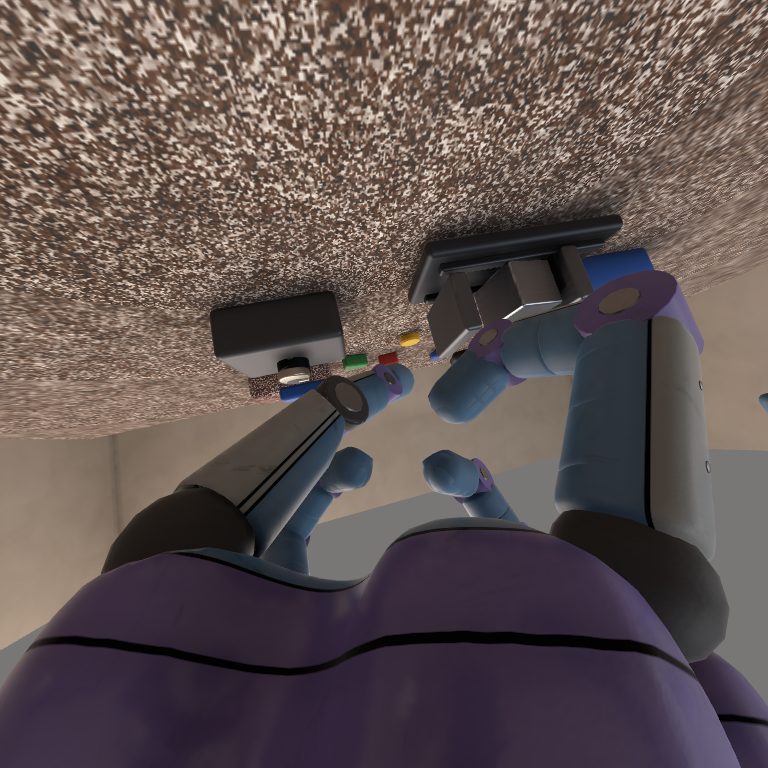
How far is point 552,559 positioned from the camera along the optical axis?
27 mm

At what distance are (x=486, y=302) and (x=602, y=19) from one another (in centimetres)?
20.0

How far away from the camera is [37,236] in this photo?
179mm

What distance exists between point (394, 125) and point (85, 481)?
3.711m

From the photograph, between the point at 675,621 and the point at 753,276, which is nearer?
the point at 675,621

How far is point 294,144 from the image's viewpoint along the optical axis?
6.37 inches

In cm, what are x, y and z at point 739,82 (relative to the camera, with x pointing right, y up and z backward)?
(24.7, 20.9, -19.0)

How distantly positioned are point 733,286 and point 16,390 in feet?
11.180

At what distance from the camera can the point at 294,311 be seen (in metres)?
0.305

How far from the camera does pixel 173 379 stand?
1.564 feet

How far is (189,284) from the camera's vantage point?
10.07 inches

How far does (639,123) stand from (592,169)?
3.5cm

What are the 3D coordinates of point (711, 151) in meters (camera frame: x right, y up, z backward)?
(0.297, 0.211, -0.249)

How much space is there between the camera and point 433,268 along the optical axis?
278 millimetres

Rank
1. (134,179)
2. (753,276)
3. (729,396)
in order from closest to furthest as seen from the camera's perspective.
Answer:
(134,179) < (753,276) < (729,396)

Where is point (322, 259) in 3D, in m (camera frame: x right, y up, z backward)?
(-0.060, 0.121, -0.266)

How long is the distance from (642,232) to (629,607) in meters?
0.517

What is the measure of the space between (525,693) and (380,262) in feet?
1.025

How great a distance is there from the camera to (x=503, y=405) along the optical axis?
10.927ft

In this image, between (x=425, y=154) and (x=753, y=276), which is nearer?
(x=425, y=154)

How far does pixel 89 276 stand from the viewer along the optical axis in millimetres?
220

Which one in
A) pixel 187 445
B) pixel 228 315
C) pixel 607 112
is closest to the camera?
pixel 607 112

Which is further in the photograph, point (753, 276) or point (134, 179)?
point (753, 276)
